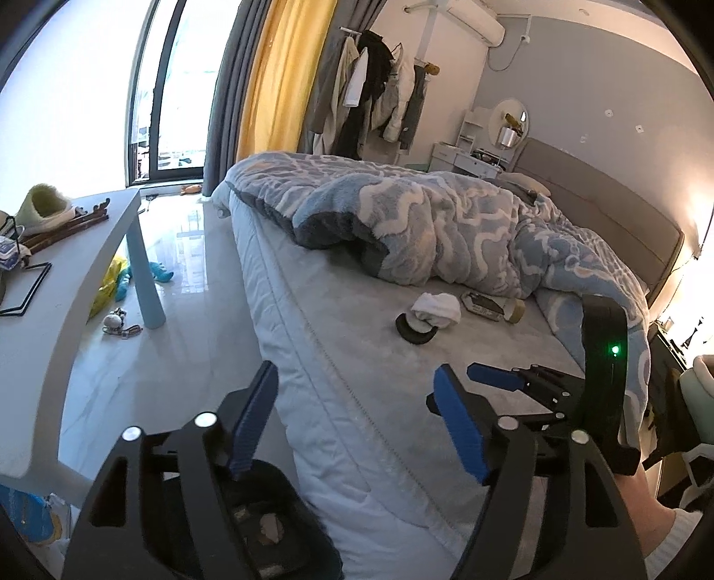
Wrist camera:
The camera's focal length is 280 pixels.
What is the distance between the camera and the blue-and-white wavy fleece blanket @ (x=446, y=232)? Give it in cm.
42.7 cm from the camera.
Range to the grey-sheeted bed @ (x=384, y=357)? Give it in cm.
It's 29.6 cm away.
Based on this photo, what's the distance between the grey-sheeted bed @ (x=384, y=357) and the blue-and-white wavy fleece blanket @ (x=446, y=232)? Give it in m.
0.247 m
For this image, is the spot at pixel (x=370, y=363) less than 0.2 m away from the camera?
No.
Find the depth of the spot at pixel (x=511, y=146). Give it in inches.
Maybe 69.5 in.
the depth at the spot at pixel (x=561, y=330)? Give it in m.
That's 0.438 m.
